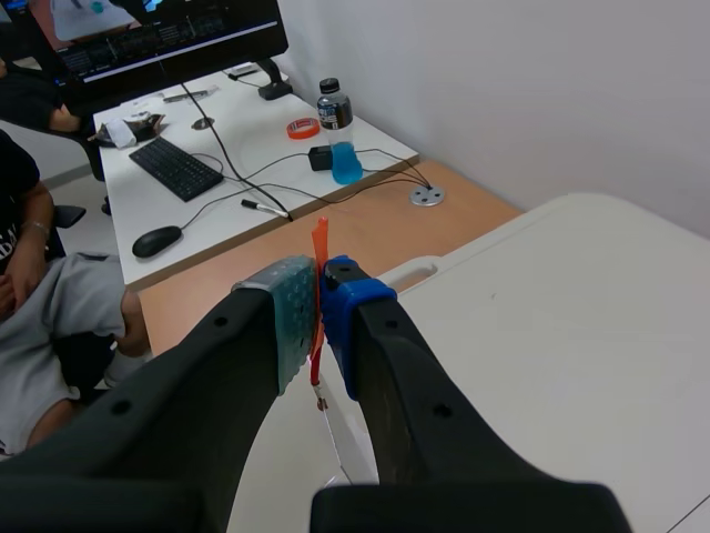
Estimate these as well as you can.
camera proximity the spot at <344, 451> vs the keyboard seen at <178, 169>	spot at <344, 451>
camera proximity the spot at <611, 90> vs the seated person seen at <44, 301>	spot at <611, 90>
the spot at <615, 442> depth value (centimeters)	30.2
nearest to cam (the spot at <408, 166>|the spot at <364, 106>)	spot at <408, 166>
